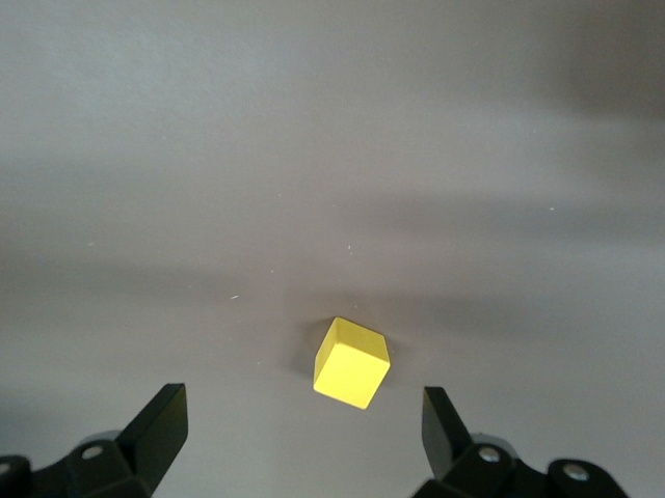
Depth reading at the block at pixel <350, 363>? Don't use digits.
Thirteen inches.
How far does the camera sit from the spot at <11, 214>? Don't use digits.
Thirteen inches.
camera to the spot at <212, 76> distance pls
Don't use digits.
Twelve inches.
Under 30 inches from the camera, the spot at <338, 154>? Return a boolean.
True
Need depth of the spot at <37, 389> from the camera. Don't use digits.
Fifteen inches.
